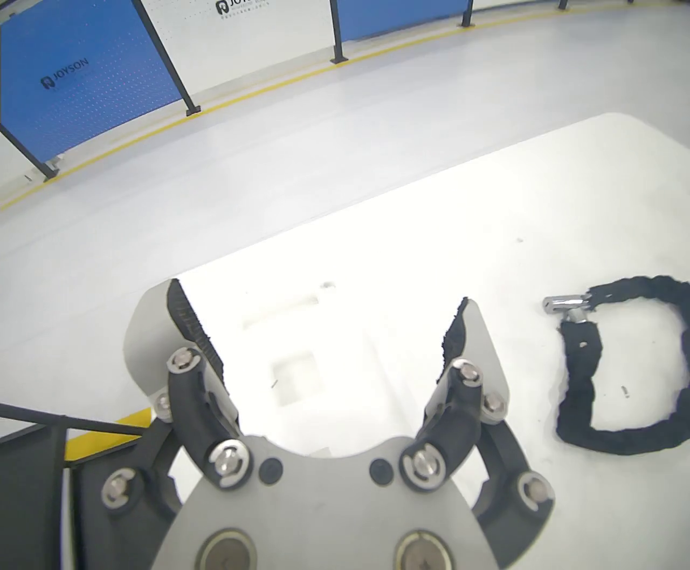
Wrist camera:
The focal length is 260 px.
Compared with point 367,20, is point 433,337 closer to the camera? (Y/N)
Y

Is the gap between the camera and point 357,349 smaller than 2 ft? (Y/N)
Y

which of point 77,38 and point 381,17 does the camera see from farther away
point 381,17

